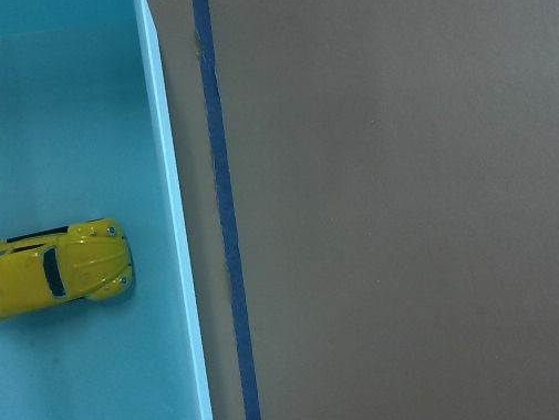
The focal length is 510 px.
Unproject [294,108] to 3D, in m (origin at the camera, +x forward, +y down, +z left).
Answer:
(0.334, -0.067, -0.010)

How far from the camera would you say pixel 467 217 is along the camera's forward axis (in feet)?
1.150

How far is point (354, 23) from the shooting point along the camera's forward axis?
0.331 metres

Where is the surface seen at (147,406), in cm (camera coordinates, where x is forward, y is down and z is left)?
(34.2, 13.0, 8.8)

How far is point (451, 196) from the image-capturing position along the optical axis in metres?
0.348

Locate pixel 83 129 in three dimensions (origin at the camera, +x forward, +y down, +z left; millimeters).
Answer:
(321, -52, 125)

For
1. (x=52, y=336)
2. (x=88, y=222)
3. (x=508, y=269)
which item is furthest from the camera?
(x=508, y=269)

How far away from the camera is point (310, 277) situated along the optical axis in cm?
34.6

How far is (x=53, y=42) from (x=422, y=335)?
12.17 inches

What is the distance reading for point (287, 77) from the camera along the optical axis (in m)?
0.331

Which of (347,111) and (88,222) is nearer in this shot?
(88,222)

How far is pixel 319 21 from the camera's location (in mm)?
329

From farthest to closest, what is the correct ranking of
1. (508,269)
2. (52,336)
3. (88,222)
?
(508,269) > (52,336) > (88,222)

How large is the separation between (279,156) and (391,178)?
0.076 m

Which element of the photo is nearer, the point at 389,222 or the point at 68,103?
the point at 68,103

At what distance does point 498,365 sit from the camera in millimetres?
362

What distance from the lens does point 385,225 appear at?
347mm

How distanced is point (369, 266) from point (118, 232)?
0.165 m

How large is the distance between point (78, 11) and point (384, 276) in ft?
0.839

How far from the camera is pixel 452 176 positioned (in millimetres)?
347

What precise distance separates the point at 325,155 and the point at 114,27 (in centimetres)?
15.9

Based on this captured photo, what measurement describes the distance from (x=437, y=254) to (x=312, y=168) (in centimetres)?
10.3

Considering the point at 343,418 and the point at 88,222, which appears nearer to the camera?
the point at 88,222
